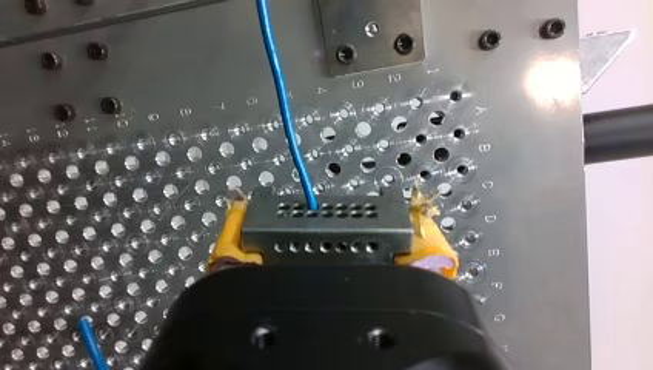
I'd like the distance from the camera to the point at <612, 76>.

around 26.0 cm

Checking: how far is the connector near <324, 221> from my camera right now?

around 11.9 cm

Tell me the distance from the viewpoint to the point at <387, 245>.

around 11.6 cm

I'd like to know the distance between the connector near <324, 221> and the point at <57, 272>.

around 26.0 cm

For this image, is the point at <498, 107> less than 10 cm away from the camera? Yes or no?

no

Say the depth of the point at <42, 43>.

around 26.9 cm

